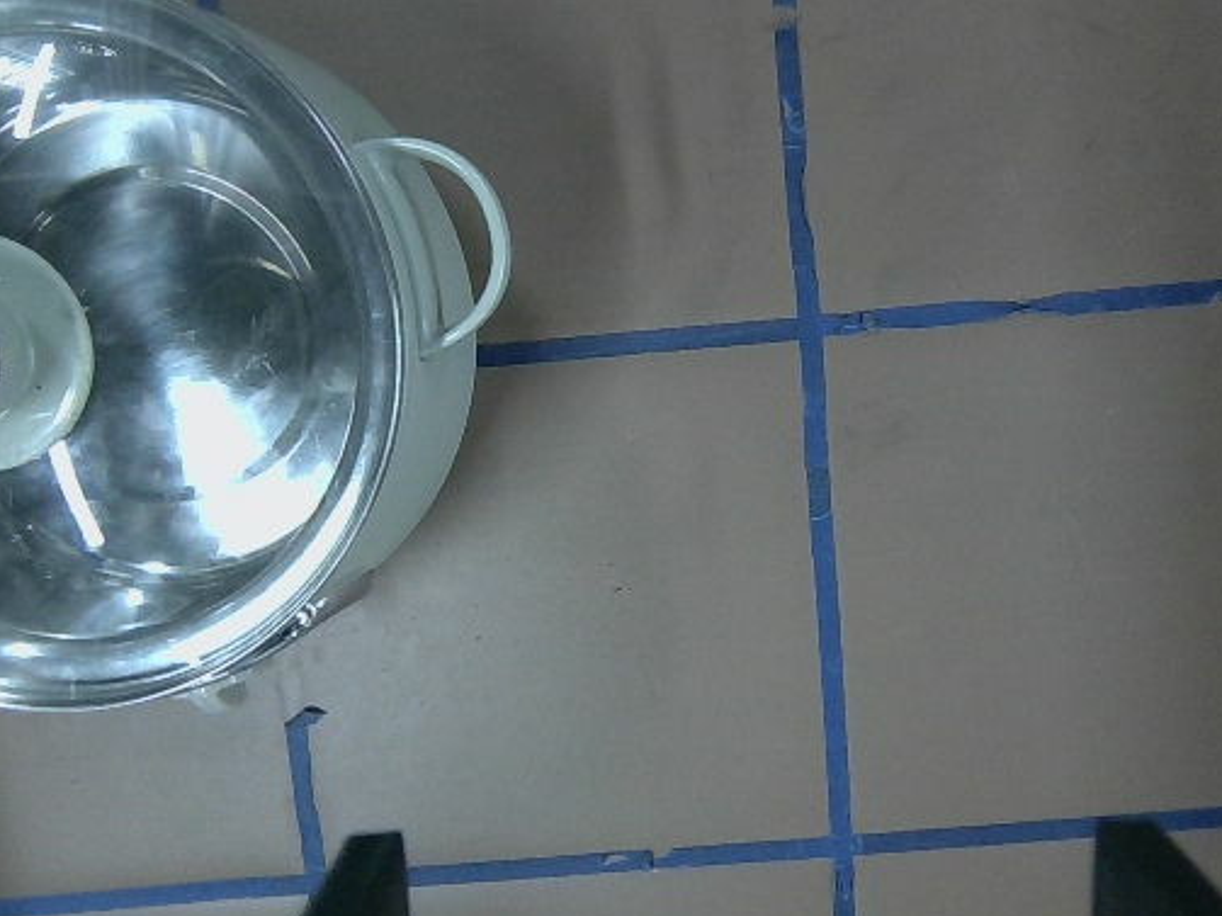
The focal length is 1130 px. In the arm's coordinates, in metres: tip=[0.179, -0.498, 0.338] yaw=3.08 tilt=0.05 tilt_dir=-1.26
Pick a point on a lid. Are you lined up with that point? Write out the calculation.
Lid: pixel (78, 117)
Where the gripper would land: (702, 524)
Offset right in the picture ≈ -0.236 m
Offset up in the picture ≈ 0.169 m
Picture right, in the arm's axes = (cos(yaw), sin(yaw)) = (cos(3.08), sin(3.08)) = (-0.998, 0.062)
Picture up, in the arm's axes = (-sin(yaw), cos(yaw)) = (-0.062, -0.998)
Move = offset right * picture right + offset up * picture up = -0.236 * (-0.998, 0.062) + 0.169 * (-0.062, -0.998) = (0.225, -0.183) m
Goal = tip + move = (0.179, -0.498) + (0.225, -0.183) = (0.404, -0.681) m
Distance to move = sqrt(0.225^2 + (-0.183)^2) = 0.290 m
Lined up (within 0.02 m)? 0.290 >= 0.02, so no
